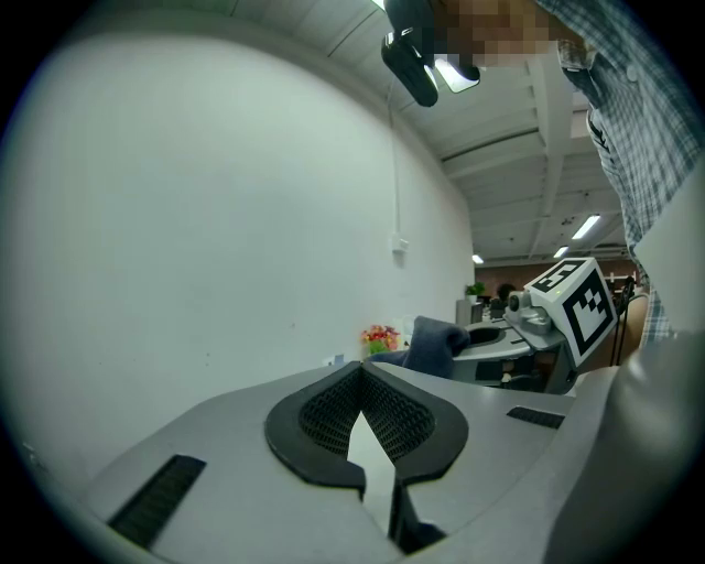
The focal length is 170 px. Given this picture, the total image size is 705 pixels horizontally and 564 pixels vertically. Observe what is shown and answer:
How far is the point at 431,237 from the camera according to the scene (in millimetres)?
1191

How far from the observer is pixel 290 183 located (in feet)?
1.61

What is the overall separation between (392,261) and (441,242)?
0.79m

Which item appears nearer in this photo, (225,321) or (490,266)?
(225,321)

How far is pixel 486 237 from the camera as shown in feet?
12.35

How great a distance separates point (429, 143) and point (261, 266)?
2116 millimetres

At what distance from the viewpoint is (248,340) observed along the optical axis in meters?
0.40

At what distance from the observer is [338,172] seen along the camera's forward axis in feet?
2.06

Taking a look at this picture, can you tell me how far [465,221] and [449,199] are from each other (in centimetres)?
70.5

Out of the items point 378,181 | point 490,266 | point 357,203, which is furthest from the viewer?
point 490,266

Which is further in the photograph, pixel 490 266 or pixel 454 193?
pixel 490 266

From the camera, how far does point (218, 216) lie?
0.36 meters

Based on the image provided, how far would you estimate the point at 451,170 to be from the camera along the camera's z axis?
166.3 cm

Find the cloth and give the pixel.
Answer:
(431, 339)

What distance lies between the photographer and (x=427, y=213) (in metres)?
1.19

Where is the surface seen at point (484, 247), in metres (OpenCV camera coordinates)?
(3.986, -1.017, 4.332)

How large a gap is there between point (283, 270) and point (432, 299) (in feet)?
3.40

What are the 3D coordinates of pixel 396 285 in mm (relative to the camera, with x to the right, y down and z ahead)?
(213, 30, 847)
